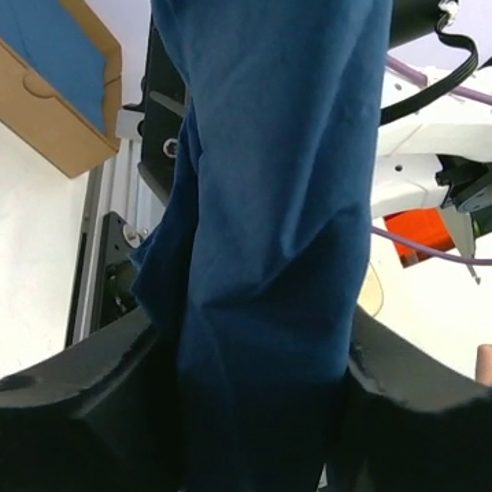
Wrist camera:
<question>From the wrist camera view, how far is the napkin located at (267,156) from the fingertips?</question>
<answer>8.6 centimeters</answer>
